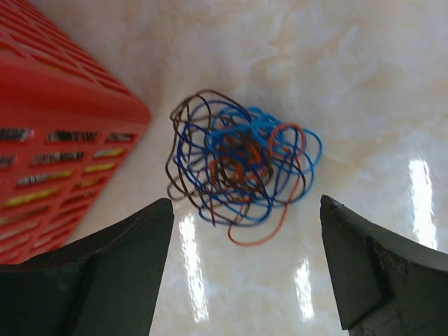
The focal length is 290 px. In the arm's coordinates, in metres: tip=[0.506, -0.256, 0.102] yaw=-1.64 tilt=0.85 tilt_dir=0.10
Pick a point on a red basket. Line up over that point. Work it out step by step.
Red basket: pixel (52, 137)
Going straight down, the gripper lands at: (262, 190)
Gap right in the picture ~ -0.092 m
Gap up in the picture ~ 0.035 m
Picture right, in the arm's axes = (cos(yaw), sin(yaw)) = (cos(-1.64), sin(-1.64)) = (-0.069, -0.998)
Picture up, in the arm's axes = (-sin(yaw), cos(yaw)) = (0.998, -0.069)
Move = gap right * picture right + gap up * picture up = -0.092 * (-0.069, -0.998) + 0.035 * (0.998, -0.069) = (0.041, 0.089) m
Target = tip + move = (0.506, -0.256) + (0.041, 0.089) = (0.547, -0.167) m
Distance to move = sqrt(0.041**2 + 0.089**2) = 0.098 m
Already lined up (within 0.02 m)? 0.098 >= 0.02, so no
